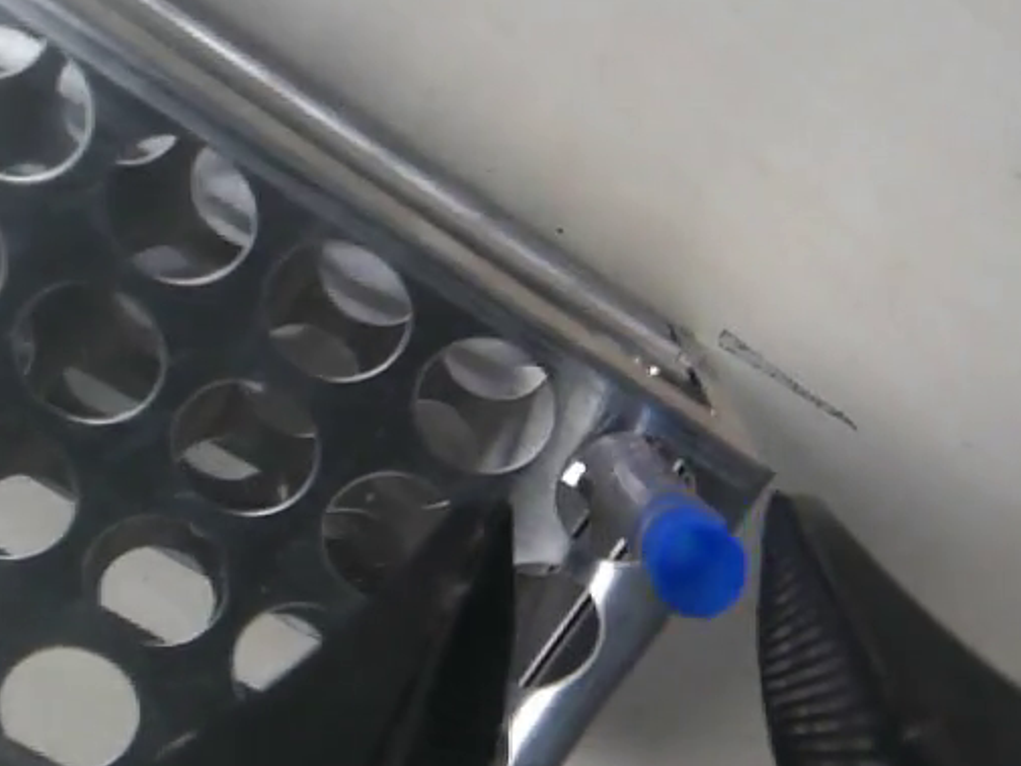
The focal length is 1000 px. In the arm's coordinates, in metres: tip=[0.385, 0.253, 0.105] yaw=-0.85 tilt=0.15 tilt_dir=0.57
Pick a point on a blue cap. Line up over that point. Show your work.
Blue cap: at (697, 558)
Going straight down, the gripper lands at: (637, 537)
Error right in the picture ~ 0.007 m
Error up in the picture ~ 0.000 m
Picture right, in the arm's axes = (cos(yaw), sin(yaw)) = (cos(-0.85), sin(-0.85)) = (0.660, -0.751)
Picture up, in the arm's axes = (-sin(yaw), cos(yaw)) = (0.751, 0.660)
Move = error right * picture right + error up * picture up = 0.007 * (0.660, -0.751) + 0.000 * (0.751, 0.660) = (0.005, -0.005) m
Goal = tip + move = (0.385, 0.253) + (0.005, -0.005) = (0.390, 0.248) m
Distance to move = sqrt(0.005**2 + (-0.005)**2) = 0.007 m
Lined up to begin with (within 0.02 m)? 0.007 < 0.02, so yes
